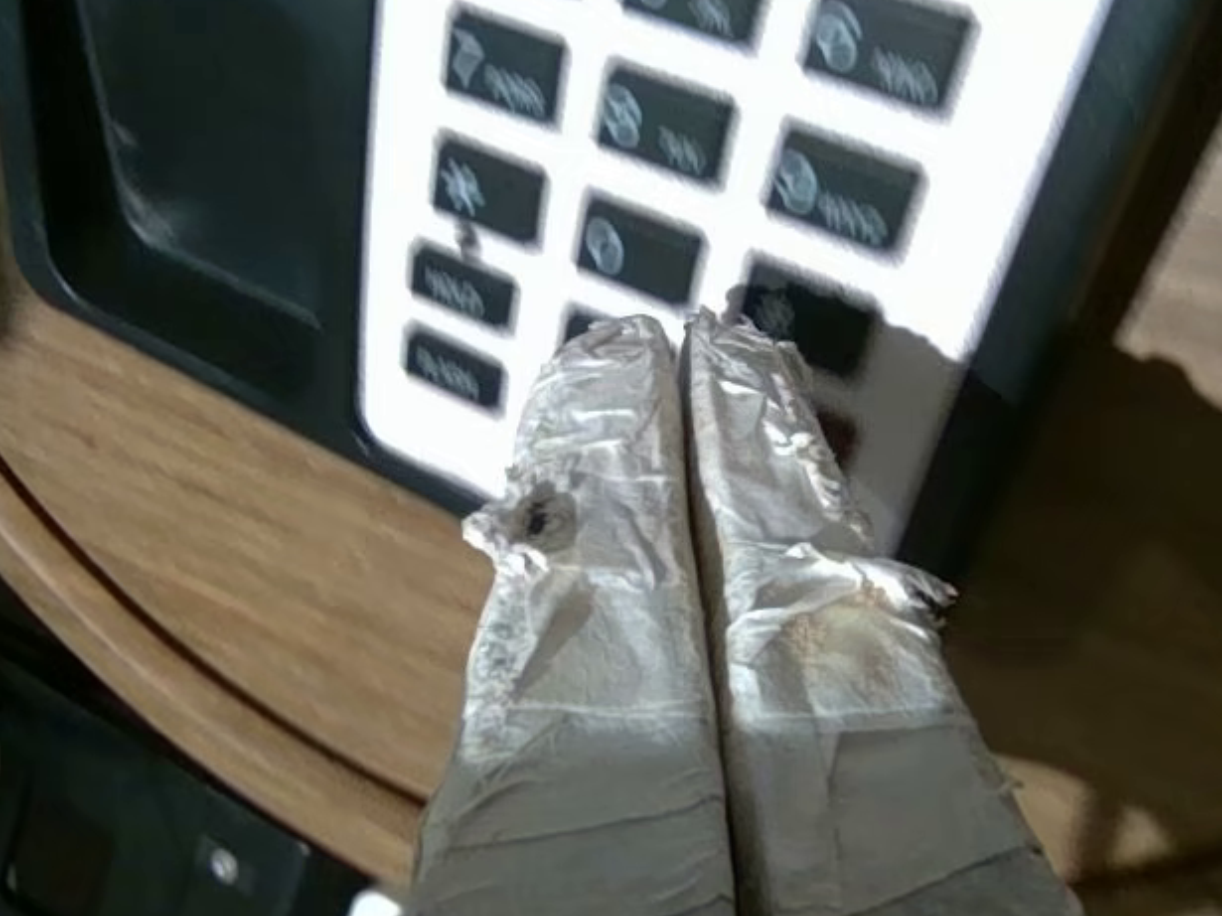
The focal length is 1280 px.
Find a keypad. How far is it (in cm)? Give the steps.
Position in the image: (666, 120)
Opposite edges: (600, 101), (724, 144)
Apparent size = √((724 - 600)² + (144 - 101)²) = 131 px
Physical size ≈ 1.3 cm
Depth = focal length · physical size / apparent size = 1280 · 1.3 / 131 = 12.7 cm
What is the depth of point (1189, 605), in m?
0.160
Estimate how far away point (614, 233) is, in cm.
13.3
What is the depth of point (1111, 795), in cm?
17.5
